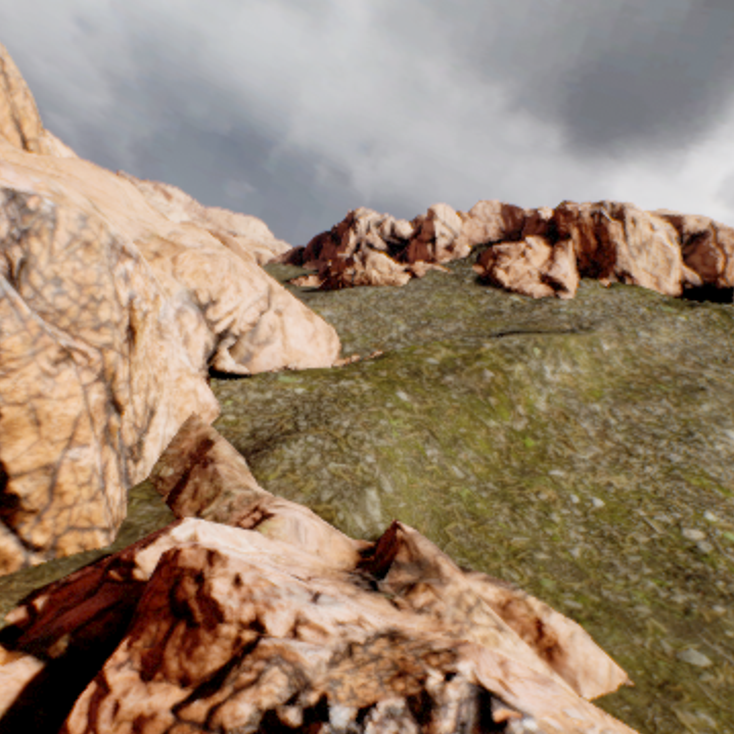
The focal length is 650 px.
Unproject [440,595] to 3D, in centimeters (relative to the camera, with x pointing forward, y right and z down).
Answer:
(2409, 279, 879)

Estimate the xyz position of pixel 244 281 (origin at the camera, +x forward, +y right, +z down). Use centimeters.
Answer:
(4616, -855, -567)

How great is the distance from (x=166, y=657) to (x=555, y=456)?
115ft

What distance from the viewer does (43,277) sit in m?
26.1

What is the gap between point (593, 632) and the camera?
93.5 ft

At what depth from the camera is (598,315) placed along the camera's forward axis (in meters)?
77.4

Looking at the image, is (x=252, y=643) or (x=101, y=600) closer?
(x=252, y=643)

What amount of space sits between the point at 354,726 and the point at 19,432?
1750 cm

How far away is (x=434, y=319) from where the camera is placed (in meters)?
76.7

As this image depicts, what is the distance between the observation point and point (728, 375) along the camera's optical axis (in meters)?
66.4

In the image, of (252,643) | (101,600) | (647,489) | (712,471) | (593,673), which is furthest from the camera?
(712,471)

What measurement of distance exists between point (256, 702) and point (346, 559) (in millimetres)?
14463

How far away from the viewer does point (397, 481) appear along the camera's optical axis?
36.4 meters

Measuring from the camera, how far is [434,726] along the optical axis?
13.7m

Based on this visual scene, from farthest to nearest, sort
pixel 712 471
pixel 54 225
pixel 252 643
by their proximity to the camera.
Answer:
pixel 712 471
pixel 54 225
pixel 252 643

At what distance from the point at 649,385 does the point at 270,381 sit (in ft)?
119

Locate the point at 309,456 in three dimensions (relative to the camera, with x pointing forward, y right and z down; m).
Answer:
(35.85, -3.19, 5.15)

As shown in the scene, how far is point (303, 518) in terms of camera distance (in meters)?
28.8

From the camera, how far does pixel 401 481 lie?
36.6 meters

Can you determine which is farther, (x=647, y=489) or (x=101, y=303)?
(x=647, y=489)

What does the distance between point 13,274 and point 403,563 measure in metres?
18.8

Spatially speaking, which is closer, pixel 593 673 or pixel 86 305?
pixel 593 673

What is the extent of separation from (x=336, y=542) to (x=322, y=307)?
5025 centimetres
